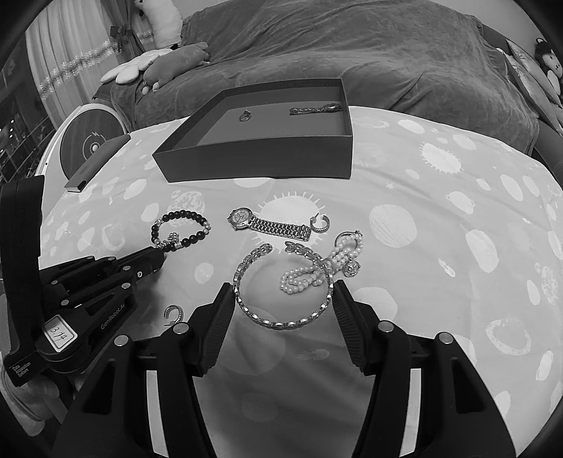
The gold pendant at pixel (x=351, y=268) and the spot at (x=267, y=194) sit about four inches from each other.
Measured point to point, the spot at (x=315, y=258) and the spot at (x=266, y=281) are two inches apart.
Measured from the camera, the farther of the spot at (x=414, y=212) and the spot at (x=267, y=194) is the spot at (x=267, y=194).
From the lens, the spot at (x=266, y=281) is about six inches away.
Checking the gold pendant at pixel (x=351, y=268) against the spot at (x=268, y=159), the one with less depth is the gold pendant at pixel (x=351, y=268).
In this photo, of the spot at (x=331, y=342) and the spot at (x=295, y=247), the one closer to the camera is the spot at (x=331, y=342).
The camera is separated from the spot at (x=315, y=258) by six inches.
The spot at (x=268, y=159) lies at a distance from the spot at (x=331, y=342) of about seven inches.
